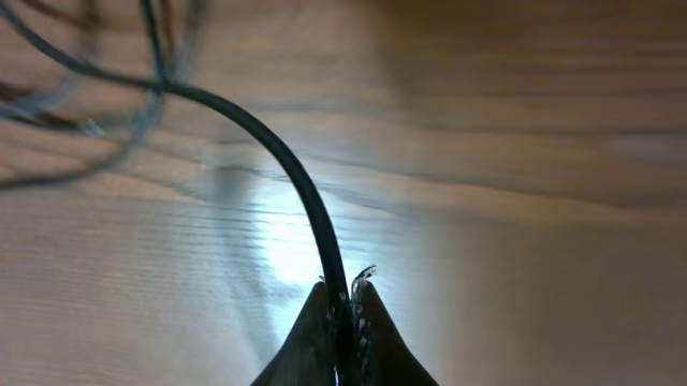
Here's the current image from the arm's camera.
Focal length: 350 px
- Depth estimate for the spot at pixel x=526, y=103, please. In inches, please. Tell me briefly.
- Relative to the camera, the spot at pixel x=526, y=103 sits at a depth of 5.6 in.
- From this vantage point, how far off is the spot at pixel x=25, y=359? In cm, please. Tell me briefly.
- The camera is separated from the spot at pixel x=25, y=359 by 23.4 cm.
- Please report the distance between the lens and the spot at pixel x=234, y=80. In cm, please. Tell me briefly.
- The z-distance from the camera to the spot at pixel x=234, y=80 is 15.2 cm.
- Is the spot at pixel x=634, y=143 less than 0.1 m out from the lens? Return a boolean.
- False
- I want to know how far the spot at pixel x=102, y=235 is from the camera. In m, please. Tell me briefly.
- In camera coordinates, the spot at pixel x=102, y=235 has a depth of 0.190 m.
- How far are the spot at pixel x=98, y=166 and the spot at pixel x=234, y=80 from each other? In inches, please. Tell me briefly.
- From the spot at pixel x=98, y=166 to the spot at pixel x=234, y=80 it is 3.4 in.
